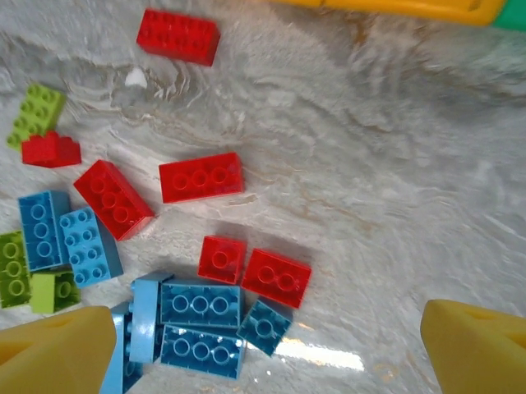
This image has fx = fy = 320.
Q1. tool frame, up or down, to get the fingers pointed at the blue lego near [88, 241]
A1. down

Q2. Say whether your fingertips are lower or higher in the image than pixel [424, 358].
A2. higher

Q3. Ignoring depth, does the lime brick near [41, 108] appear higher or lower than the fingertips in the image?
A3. higher

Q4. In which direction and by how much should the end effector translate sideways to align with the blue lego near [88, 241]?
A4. 14.6 cm to the left

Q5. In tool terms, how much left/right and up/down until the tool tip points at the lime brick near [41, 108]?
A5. 19.9 cm to the left and 2.3 cm up

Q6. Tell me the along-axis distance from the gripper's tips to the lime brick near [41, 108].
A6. 22.2 cm

